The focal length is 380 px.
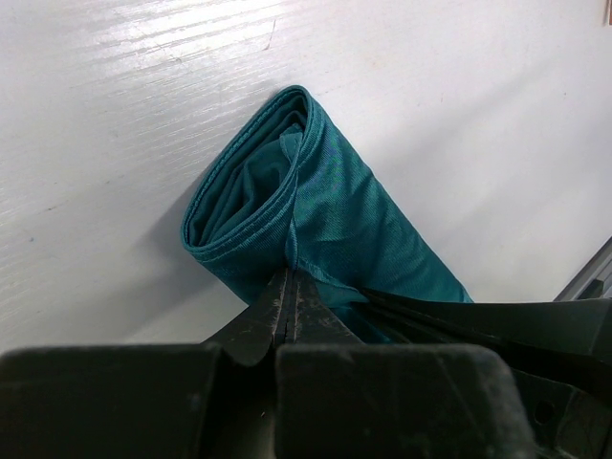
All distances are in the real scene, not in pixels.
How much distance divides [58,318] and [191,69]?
3.94 inches

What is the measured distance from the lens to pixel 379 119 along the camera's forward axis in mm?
193

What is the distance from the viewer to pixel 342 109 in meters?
0.178

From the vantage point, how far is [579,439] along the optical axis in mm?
104

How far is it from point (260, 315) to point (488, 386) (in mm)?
70

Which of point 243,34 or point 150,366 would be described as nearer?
point 150,366

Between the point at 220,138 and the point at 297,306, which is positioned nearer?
the point at 297,306

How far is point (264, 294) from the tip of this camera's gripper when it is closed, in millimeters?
38

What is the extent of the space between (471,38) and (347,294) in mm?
169

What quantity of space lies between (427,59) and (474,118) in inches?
2.47

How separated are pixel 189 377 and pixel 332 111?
15.9cm

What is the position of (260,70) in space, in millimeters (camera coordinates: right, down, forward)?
(-19, -66, 148)

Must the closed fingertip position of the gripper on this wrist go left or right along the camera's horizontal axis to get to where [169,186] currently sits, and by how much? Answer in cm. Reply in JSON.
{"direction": "left", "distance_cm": 4.6}

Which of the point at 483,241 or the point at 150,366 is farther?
the point at 483,241

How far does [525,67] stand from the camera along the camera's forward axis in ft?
0.857

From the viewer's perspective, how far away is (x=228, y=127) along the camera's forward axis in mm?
147

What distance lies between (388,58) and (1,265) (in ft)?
0.595

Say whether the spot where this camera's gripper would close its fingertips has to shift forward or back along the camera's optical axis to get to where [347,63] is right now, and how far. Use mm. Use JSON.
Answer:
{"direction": "forward", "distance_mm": 23}

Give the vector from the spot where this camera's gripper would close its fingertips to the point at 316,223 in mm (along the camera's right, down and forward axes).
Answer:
(9, -21, 14)

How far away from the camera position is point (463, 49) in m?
0.217

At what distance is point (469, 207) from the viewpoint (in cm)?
26.8

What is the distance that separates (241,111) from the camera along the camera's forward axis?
14.8 centimetres

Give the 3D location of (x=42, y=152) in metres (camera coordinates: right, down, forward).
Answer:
(-0.082, -0.025, 0.114)

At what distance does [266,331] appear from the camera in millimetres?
85

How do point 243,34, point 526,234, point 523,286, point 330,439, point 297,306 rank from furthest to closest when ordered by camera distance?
point 523,286
point 526,234
point 243,34
point 297,306
point 330,439

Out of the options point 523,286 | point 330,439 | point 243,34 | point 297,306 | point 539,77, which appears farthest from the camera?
point 523,286

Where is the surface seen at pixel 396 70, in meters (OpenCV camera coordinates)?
(0.045, -0.084, 0.191)
